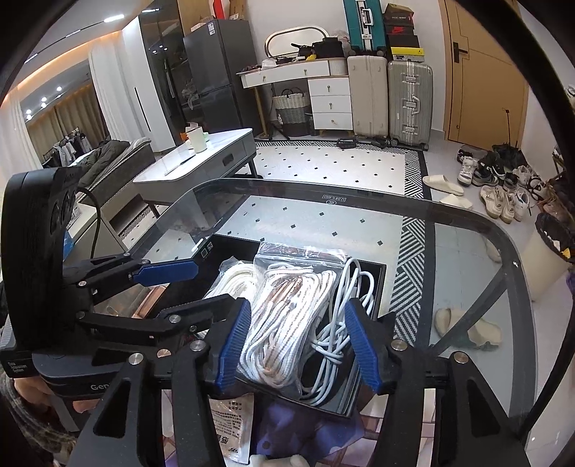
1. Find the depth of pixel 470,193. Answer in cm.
97.9 centimetres
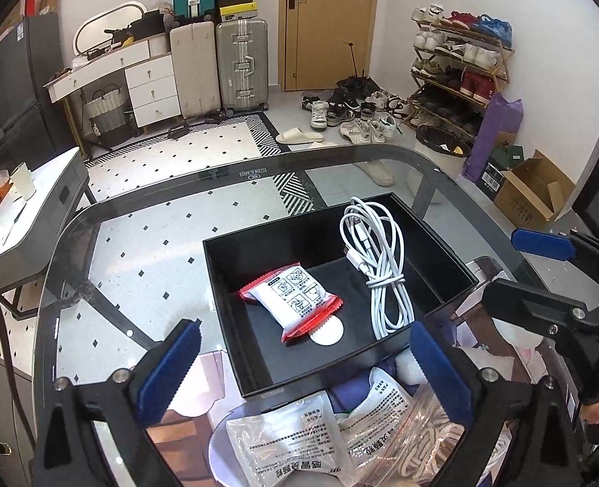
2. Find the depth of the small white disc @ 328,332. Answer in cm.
19.8 centimetres
